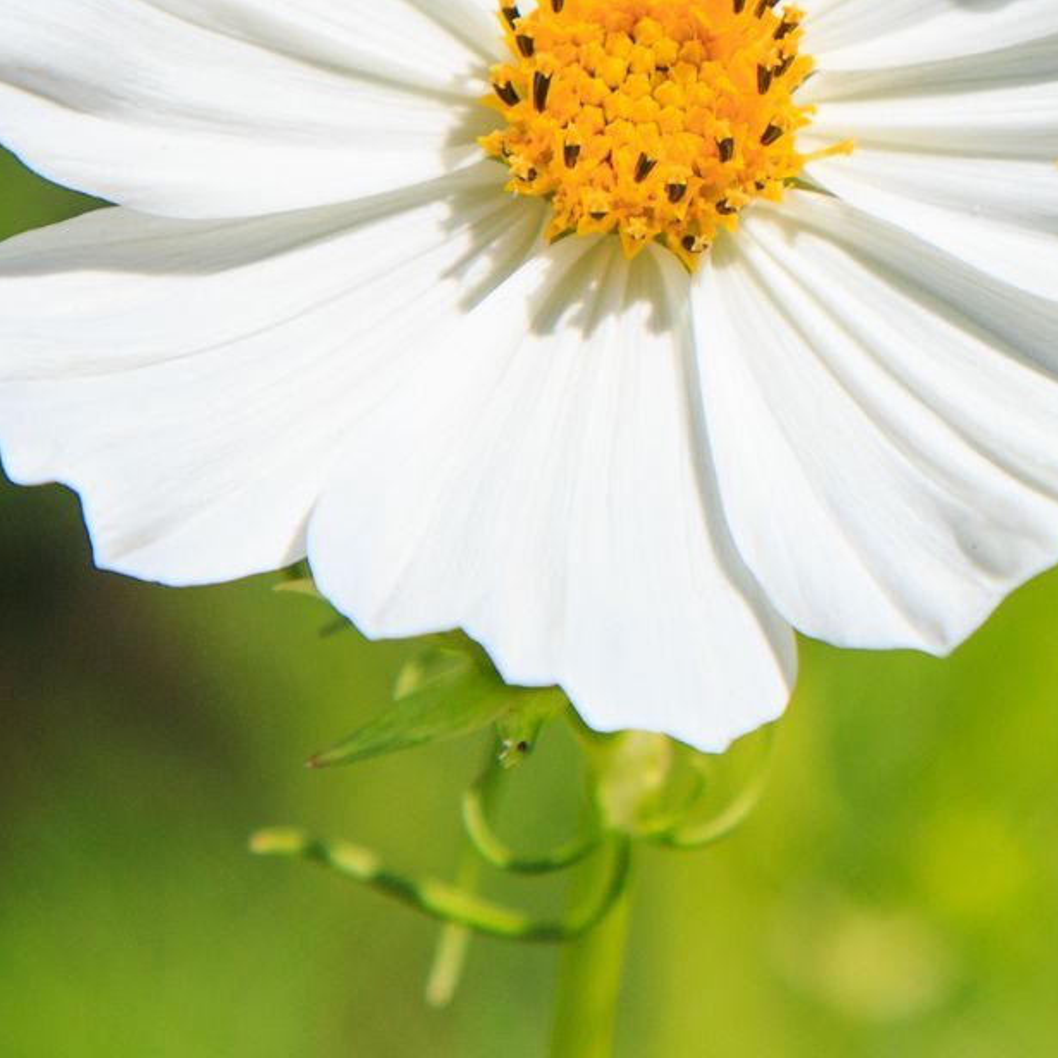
From the viewpoint of this photo, the yellow disc floret is 182 millimetres away.
